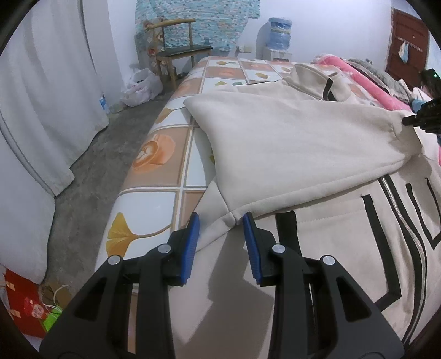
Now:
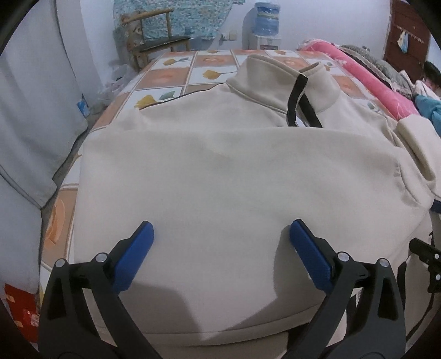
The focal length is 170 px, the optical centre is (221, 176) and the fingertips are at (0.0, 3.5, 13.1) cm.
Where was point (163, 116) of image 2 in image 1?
[249, 92]
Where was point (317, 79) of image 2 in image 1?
[338, 83]
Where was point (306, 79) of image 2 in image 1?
[332, 82]
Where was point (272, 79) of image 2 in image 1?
[313, 80]
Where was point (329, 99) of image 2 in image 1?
[345, 95]
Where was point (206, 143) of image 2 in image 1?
[285, 103]
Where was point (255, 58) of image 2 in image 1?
[301, 66]
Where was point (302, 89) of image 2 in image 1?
[329, 88]
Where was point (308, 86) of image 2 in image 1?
[333, 86]
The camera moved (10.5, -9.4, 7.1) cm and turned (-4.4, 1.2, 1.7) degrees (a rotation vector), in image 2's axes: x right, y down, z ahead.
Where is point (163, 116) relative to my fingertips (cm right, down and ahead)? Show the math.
Same point in image 1: (249, 92)
Lens distortion: too large to triangulate
Depth by eye ≈ 18.0 cm
Right of the camera ≈ -6.7 cm
Down from the camera ≈ -6.9 cm
From the fingertips = (right, down, depth) − fingertips = (-6.7, -6.9, 18.0) − (0.0, 3.5, 13.1) = (-6.7, -10.4, 4.9) cm
If I closed now, would that point be between the fingertips? no
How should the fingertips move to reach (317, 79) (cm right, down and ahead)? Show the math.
Same point in image 1: (338, 83)
Lens distortion: too large to triangulate
Depth by eye ≈ 17.2 cm
Right of the camera ≈ 12.8 cm
Down from the camera ≈ -12.8 cm
From the fingertips = (right, down, depth) − fingertips = (12.8, -12.8, 17.2) − (0.0, 3.5, 13.1) = (12.8, -16.3, 4.1) cm
If I closed now, would that point be between the fingertips? no
